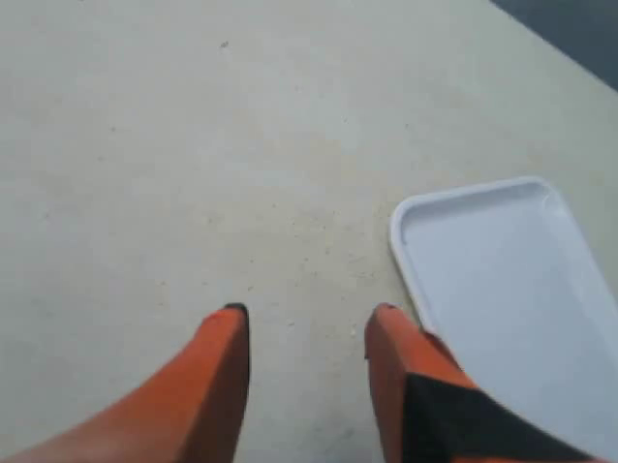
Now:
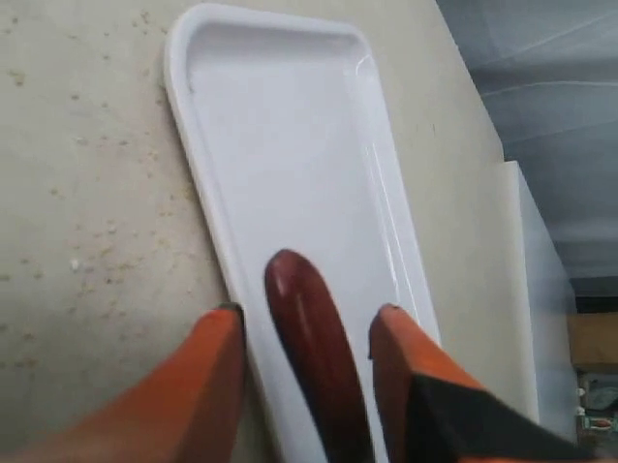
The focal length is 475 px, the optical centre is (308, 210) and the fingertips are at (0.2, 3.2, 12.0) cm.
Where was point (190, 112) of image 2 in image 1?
[404, 255]
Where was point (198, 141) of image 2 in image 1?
[407, 270]
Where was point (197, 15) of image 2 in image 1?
[405, 205]
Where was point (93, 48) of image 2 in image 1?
[355, 230]
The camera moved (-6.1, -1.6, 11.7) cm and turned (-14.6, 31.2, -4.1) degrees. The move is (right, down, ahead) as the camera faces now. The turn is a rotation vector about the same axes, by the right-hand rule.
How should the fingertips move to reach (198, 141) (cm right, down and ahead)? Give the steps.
Match in image 1: (407, 270)
Lens distortion: small
With the camera's turn undone = (407, 270) rotated by (14.6, -31.2, 4.1) degrees = (139, 143)
Disparity in x = 139 − 198 = -59 px
Pixels from centre = 139 − 308 = -169 px
Depth = (focal length × move right − pixels from centre × move ahead) / disparity = (475 × (-6.1) − (-169) × 11.7) / (-59) = (-2897.5 − (-1977.3)) / (-59) = -920.2 / (-59) = 15.6 cm
Right of the camera = (x − centre x) × depth / focal length = (198 − 308) × 15.6 / 475 = -3.6 cm
Down from the camera = (y − centre y) × depth / focal length = (141 − 210) × 15.6 / 475 = -2.3 cm
From the fingertips = (right, down, depth) − fingertips = (-3.6, -2.3, 15.6) − (0.2, 3.2, 12.0) = (-3.8, -5.5, 3.6) cm
Between the fingers? no
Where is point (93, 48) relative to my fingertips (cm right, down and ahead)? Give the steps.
Match in image 1: (355, 230)
Lens distortion: small
With the camera's turn undone = (355, 230) rotated by (14.6, -31.2, 4.1) degrees = (80, 93)
Disparity in y = 93 − 48 = 45 px
Pixels from centre = 93 − 210 = -117 px
Depth = (focal length × move down − pixels from centre × move ahead) / disparity = (475 × (-1.6) − (-117) × 11.7) / 45 = (-760 − (-1368.9)) / 45 = 608.9 / 45 = 13.5 cm
Right of the camera = (x − centre x) × depth / focal length = (93 − 308) × 13.5 / 475 = -6.1 cm
Down from the camera = (y − centre y) × depth / focal length = (48 − 210) × 13.5 / 475 = -4.6 cm
From the fingertips = (right, down, depth) − fingertips = (-6.1, -4.6, 13.5) − (0.2, 3.2, 12.0) = (-6.3, -7.8, 1.5) cm
Between the fingers? no
